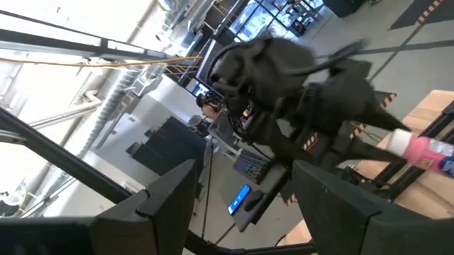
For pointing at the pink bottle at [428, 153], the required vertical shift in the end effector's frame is down.
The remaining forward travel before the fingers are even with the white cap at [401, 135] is 170 millimetres.
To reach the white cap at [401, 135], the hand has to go right.
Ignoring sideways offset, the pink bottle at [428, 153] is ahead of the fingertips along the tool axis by 150 millimetres.
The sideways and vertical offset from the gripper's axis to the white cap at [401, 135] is 211 millimetres to the right and 53 millimetres down.
